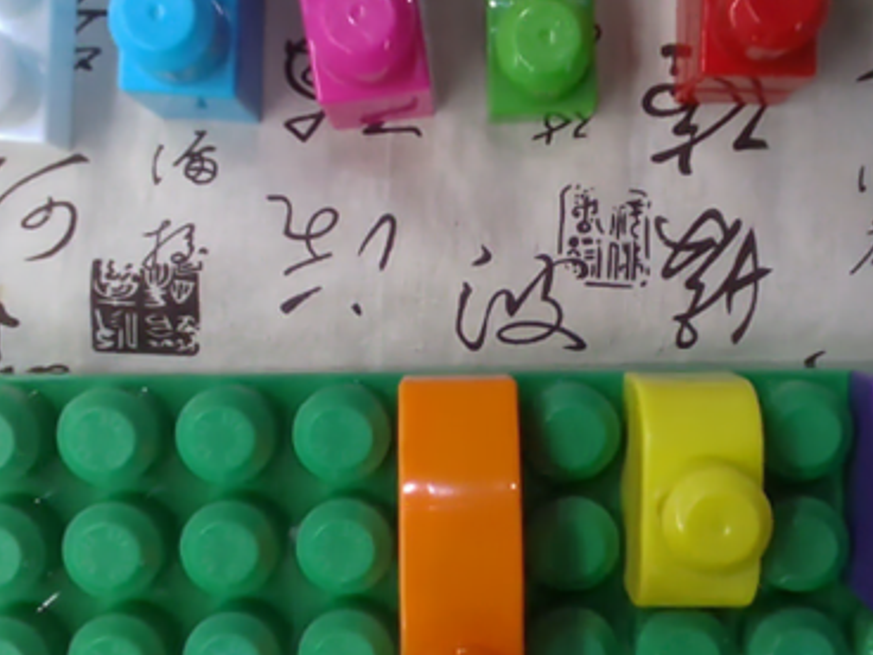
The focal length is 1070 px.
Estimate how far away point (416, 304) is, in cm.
32.6
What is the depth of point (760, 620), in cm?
30.2
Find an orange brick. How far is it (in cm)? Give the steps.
Position in the image: (459, 416)
Opposite edges: (399, 558), (520, 558)
Size in pixels = 520 − 399 = 121 px
Physical size ≈ 3.1 cm
Depth = focal length × physical size / size in pixels = 1070 × 3.1 / 121 = 27.4 cm
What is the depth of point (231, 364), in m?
0.329
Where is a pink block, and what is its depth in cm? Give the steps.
Position in the image: (364, 29)
Opposite edges: (312, 59), (422, 41)
Size in pixels = √((422 − 312)² + (59 − 41)²) = 111 px
Physical size ≈ 2.9 cm
Depth = focal length × physical size / size in pixels = 1070 × 2.9 / 111 = 28.0 cm
